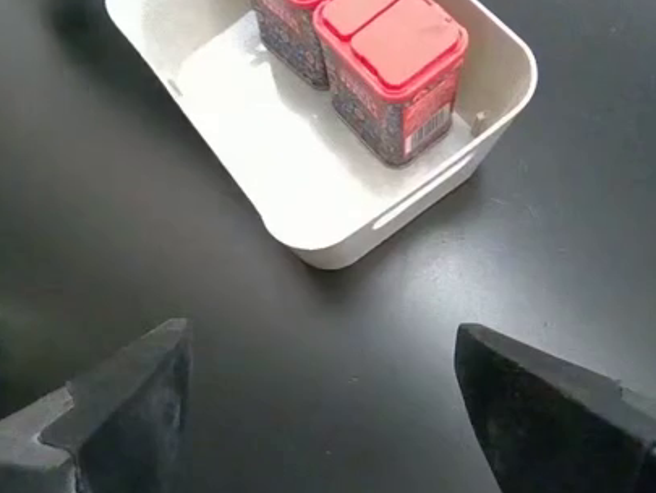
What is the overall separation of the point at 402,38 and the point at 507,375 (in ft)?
0.616

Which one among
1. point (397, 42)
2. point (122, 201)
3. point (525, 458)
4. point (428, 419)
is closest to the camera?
point (525, 458)

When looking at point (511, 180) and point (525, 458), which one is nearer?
point (525, 458)

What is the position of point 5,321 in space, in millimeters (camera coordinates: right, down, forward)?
(-207, 48, 316)

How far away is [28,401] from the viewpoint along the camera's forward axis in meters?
0.300

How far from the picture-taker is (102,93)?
357mm

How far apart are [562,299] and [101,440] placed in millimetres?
270

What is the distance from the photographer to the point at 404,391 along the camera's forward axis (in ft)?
0.923

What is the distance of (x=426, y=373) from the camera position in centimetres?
28.3

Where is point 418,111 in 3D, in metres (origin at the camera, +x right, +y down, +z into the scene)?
(0.042, -0.065, 0.258)

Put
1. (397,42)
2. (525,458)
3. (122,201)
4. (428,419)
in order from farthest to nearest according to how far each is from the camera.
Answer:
(122,201), (428,419), (397,42), (525,458)

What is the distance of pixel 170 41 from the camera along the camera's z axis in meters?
0.319

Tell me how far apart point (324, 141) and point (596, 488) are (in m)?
0.272

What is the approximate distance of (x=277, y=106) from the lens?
0.331 meters

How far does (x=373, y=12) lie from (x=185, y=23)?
136mm

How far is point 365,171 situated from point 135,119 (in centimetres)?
16.3

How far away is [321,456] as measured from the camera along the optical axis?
27.6 centimetres

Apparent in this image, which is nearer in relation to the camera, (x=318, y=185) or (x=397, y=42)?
(x=397, y=42)

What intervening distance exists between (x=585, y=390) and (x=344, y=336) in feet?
0.719

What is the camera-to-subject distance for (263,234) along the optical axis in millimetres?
315

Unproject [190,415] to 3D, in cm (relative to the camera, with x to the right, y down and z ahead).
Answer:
(-7.8, 9.5, 28.9)

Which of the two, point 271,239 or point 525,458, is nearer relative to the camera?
point 525,458

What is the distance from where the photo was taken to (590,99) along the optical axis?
316mm
